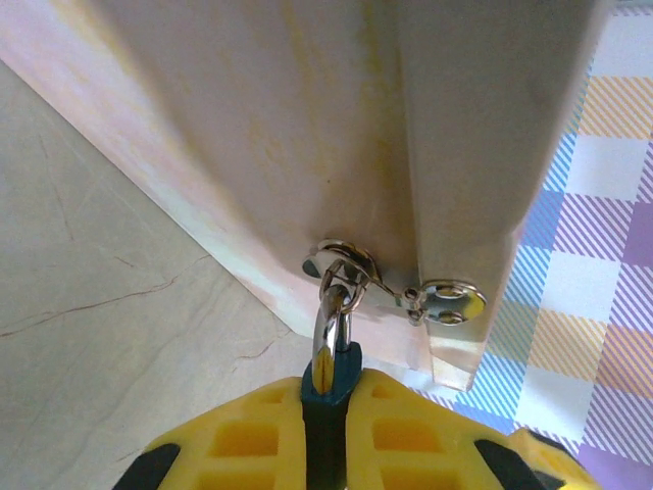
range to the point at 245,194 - 0.077 metres
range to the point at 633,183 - 0.563 metres
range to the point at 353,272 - 0.080 metres
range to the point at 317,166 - 0.061 metres
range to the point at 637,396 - 0.546 metres
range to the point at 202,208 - 0.091 metres
